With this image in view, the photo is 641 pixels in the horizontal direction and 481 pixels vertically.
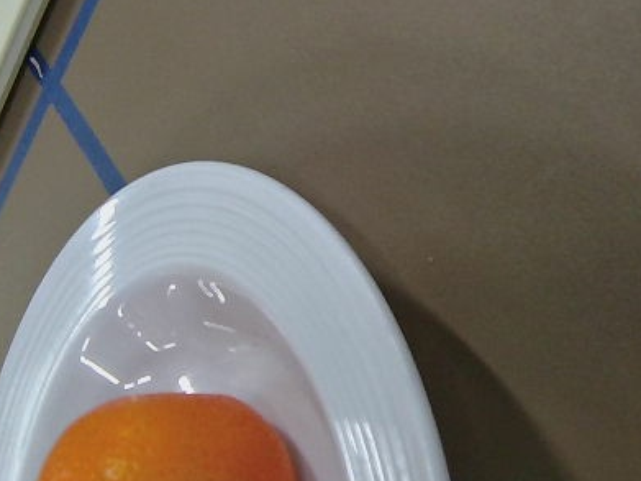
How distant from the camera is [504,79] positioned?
0.184 m

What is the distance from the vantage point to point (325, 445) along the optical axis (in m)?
0.185

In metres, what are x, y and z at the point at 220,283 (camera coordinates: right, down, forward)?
(-0.025, 0.011, 0.194)

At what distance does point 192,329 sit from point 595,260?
0.354 feet

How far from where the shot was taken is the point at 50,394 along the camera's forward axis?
24.8 cm

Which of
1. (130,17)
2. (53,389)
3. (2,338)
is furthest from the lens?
(2,338)

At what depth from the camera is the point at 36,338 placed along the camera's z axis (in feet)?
0.831

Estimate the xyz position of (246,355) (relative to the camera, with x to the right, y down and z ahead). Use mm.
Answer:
(-19, 30, 203)

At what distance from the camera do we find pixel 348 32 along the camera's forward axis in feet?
0.716

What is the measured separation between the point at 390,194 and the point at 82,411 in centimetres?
11.9

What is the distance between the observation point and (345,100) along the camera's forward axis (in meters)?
0.218

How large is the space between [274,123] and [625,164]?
112 mm

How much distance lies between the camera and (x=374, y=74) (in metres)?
0.211

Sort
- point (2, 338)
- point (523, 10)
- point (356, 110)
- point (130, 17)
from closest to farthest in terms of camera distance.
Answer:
1. point (523, 10)
2. point (356, 110)
3. point (130, 17)
4. point (2, 338)

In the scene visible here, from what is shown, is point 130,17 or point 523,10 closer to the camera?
point 523,10

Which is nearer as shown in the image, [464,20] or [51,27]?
[464,20]

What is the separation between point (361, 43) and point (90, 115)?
14.1cm

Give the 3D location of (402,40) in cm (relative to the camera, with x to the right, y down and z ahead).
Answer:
(2.3, -5.5, 20.5)

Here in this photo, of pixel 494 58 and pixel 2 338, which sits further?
pixel 2 338

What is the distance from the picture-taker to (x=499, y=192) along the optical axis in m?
0.184

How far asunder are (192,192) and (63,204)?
0.140 m

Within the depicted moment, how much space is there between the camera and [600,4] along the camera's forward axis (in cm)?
16.8

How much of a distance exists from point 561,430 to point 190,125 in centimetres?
15.9
